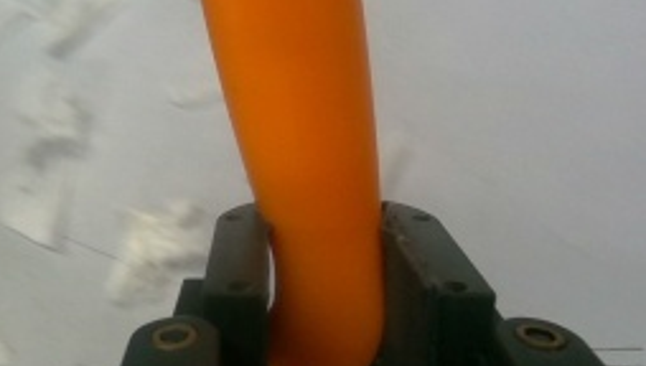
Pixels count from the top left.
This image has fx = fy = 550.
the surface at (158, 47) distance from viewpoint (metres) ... 0.257
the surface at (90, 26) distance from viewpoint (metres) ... 0.278
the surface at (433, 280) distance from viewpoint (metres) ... 0.079
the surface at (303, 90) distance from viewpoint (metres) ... 0.086
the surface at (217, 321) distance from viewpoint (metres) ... 0.074
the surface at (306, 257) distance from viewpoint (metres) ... 0.094
